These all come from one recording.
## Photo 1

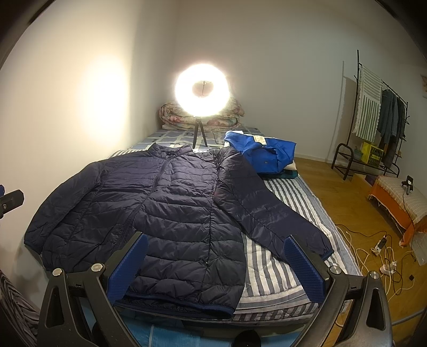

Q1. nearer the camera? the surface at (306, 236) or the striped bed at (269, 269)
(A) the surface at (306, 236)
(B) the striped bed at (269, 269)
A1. (B) the striped bed at (269, 269)

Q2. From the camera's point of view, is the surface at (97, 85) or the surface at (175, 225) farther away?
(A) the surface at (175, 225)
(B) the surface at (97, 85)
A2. (B) the surface at (97, 85)

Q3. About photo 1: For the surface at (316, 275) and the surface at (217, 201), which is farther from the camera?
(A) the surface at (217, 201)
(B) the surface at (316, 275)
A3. (A) the surface at (217, 201)

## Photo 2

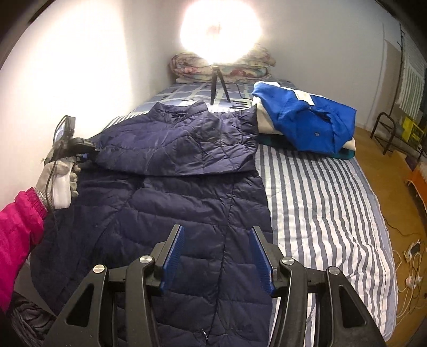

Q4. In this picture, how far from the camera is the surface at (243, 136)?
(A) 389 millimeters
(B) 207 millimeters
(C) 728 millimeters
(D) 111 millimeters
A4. (A) 389 millimeters

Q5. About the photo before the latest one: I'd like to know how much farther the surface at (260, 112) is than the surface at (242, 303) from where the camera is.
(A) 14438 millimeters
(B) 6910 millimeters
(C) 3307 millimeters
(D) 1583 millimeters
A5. (D) 1583 millimeters

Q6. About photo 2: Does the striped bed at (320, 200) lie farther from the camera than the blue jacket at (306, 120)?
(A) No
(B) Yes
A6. (A) No

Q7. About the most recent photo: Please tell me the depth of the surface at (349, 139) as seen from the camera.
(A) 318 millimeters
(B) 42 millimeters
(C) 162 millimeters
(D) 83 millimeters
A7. (A) 318 millimeters

